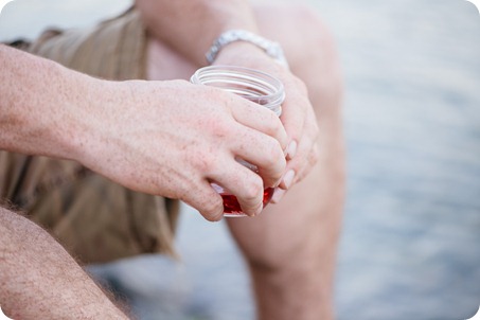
Operator: Can you tell how far the clear glass jar is from the camera? Report lengths in mm.
Robot: 1006
Operator: Who's farther from the camera here, the point at (278, 24) or the glass jar rim?
Robot: point at (278, 24)
Operator: Tell me whether the point at (251, 120) is closer to the camera than the silver beaded bracelet.
Robot: yes
Operator: At what distance from the camera does the point at (114, 123) appear? Report lengths in mm.
Robot: 905
Operator: Could you estimate how far the point at (110, 90) is from the camera? Report lengths in mm.
Robot: 910
Operator: What is the Euclidean distance between the silver beaded bracelet at (248, 38) and the glass jar rim at (245, 77)? Report lengths in mm.
Robot: 87
Operator: Tell me how far it is between the clear glass jar at (251, 92) and the point at (114, 123). Report lengths in mm.
Robot: 148
